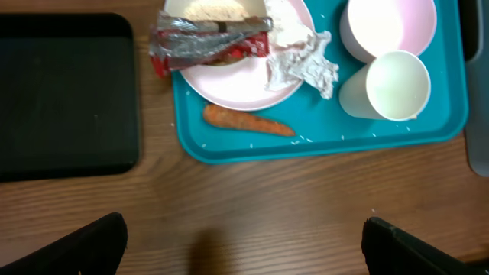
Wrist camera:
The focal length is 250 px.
Q: Which is closer to the gripper's fingertips, the black tray at pixel [66, 91] or the orange carrot at pixel [248, 121]?
A: the orange carrot
